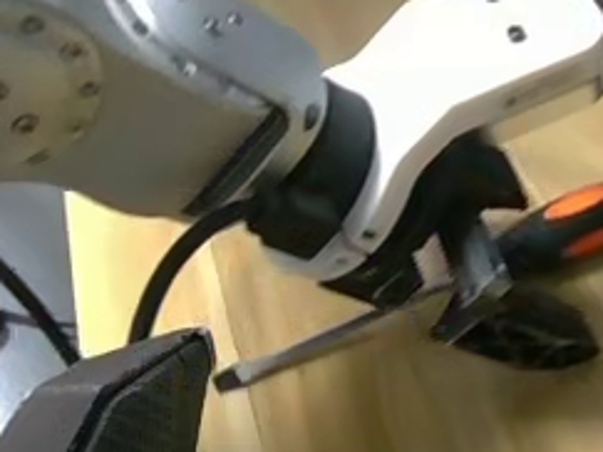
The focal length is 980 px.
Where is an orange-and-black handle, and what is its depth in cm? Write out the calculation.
Position in the image: (589, 219)
Edges: (558, 197), (587, 255)
Apparent size = √((587 - 558)² + (255 - 197)²) = 65 px
Actual size ≈ 2.5 cm
Distance from the camera = focal length × actual size / apparent size = 980 × 2.5 / 65 = 37.7 cm
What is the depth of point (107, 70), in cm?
22.2
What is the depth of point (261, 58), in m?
0.257
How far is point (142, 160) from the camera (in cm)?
25.1
